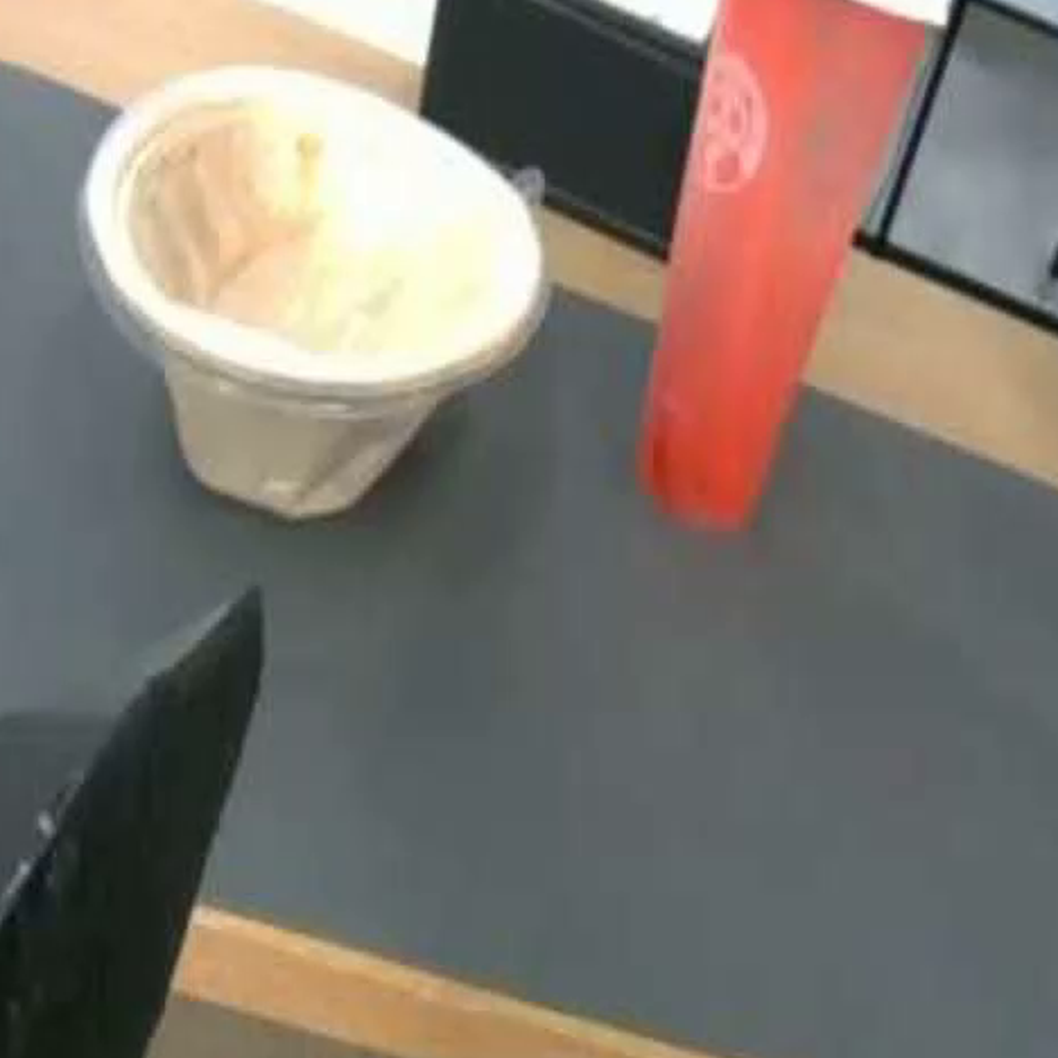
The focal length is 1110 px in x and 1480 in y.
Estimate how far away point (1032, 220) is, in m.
3.233
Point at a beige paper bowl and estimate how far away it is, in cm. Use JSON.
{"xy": [317, 265], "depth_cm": 45.7}
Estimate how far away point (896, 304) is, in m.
0.800
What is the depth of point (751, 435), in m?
0.456
